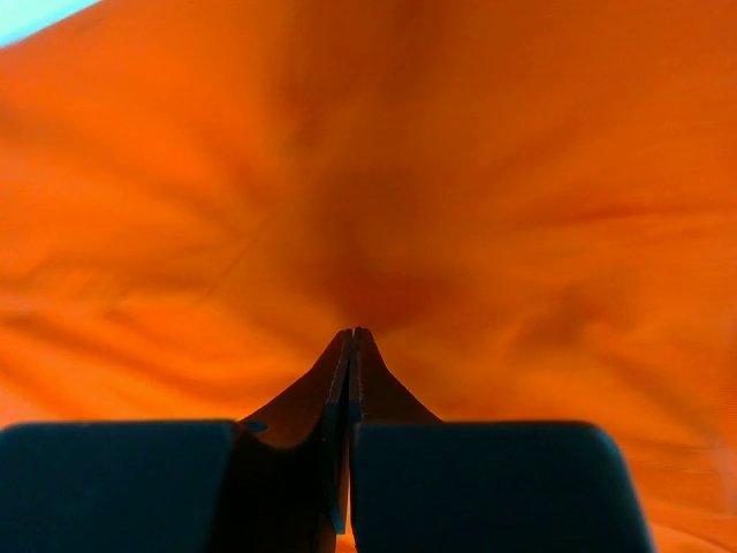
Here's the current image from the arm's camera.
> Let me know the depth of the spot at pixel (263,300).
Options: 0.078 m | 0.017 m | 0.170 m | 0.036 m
0.170 m
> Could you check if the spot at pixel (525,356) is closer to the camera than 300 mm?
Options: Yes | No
Yes
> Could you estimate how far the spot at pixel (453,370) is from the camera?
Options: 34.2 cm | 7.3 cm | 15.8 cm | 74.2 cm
15.8 cm
